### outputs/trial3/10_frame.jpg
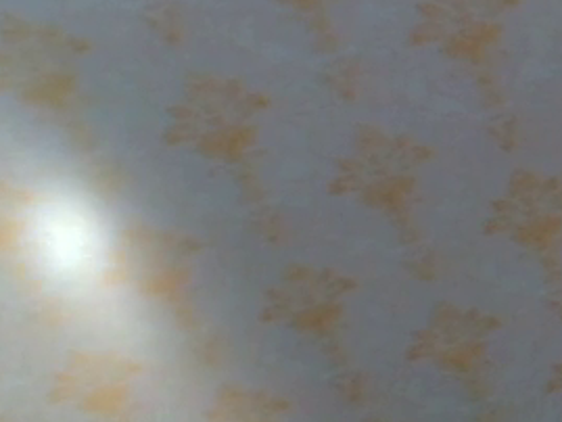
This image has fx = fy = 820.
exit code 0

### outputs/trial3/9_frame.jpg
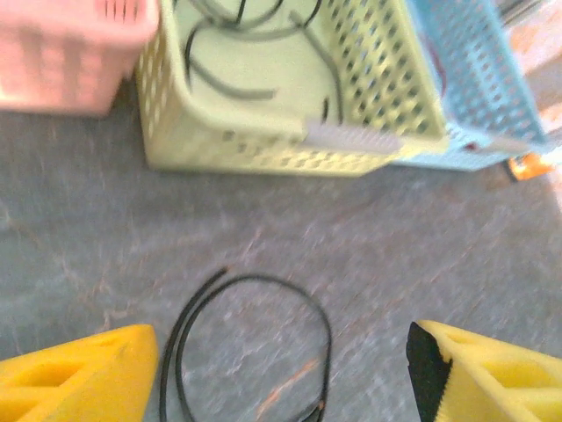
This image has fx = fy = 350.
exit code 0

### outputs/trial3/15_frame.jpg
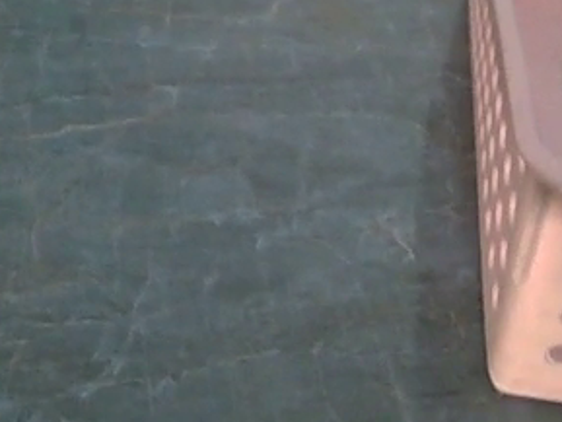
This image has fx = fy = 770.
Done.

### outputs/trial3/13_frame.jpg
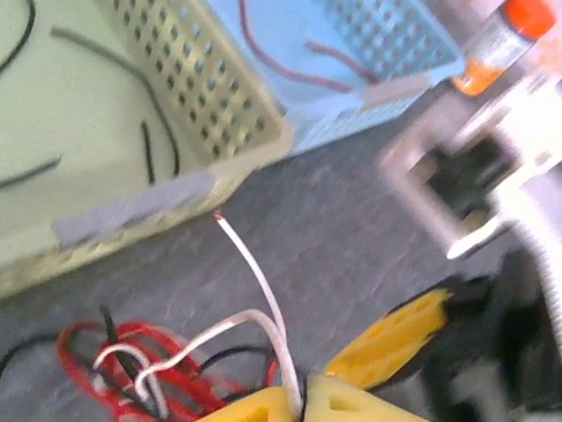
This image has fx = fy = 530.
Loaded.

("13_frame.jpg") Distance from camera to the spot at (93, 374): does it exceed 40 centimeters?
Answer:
no
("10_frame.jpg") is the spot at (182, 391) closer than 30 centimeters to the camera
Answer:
no
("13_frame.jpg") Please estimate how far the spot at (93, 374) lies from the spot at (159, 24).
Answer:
I get 22.1 centimeters.
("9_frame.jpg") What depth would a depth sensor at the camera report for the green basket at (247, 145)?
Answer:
Somewhere near 19.3 centimeters.
